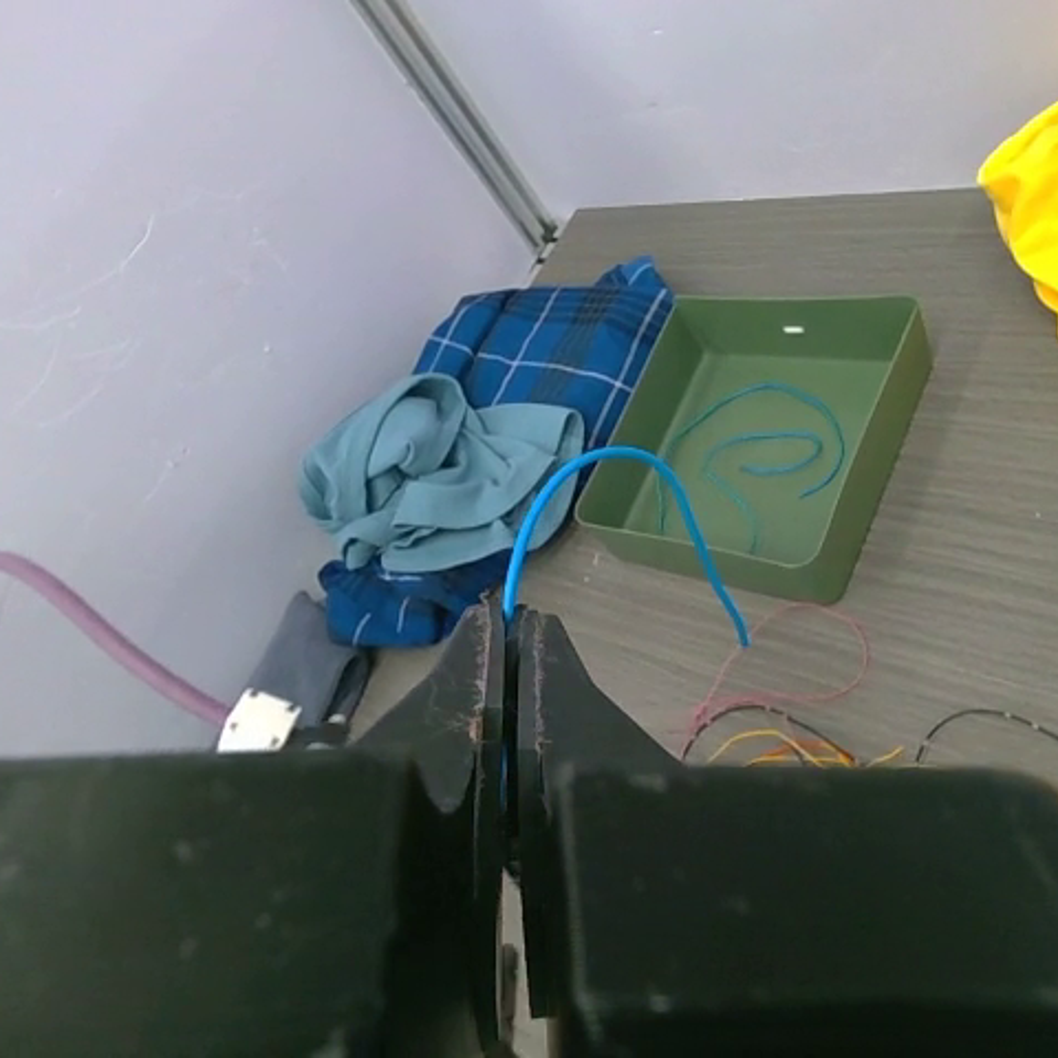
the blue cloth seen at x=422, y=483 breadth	19.4cm
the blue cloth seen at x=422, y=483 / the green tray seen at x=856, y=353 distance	33.3cm
